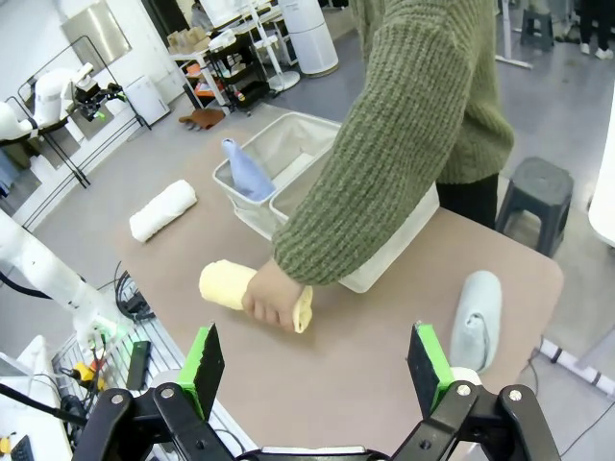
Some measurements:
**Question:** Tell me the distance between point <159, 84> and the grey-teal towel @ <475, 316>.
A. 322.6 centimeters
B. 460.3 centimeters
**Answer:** B. 460.3 centimeters

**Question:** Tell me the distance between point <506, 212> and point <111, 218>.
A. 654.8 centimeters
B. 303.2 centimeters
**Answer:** B. 303.2 centimeters

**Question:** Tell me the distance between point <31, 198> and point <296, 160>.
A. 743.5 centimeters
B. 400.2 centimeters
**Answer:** B. 400.2 centimeters

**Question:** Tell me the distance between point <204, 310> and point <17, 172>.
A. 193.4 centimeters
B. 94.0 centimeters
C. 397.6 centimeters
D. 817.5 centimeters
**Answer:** C. 397.6 centimeters

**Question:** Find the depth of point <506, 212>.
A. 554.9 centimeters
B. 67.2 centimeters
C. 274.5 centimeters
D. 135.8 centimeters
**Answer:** D. 135.8 centimeters

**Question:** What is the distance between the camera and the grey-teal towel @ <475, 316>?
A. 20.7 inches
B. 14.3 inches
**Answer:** B. 14.3 inches

